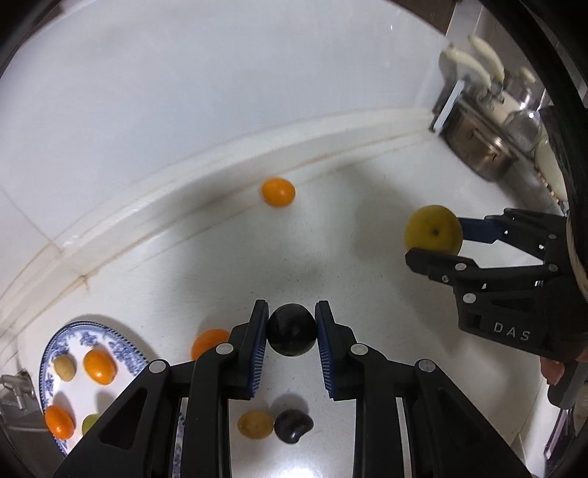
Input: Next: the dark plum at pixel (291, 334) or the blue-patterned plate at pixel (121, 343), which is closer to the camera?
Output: The dark plum is nearer.
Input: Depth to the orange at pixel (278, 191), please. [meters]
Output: I'd estimate 0.229 m.
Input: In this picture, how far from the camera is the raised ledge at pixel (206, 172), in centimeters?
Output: That's 20.8 cm.
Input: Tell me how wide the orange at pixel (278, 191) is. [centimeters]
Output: The orange at pixel (278, 191): about 3.7 cm.
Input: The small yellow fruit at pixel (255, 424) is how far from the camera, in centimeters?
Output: About 12.8 cm from the camera.
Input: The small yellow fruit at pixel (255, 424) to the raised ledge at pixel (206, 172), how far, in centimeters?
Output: Around 22.9 cm.
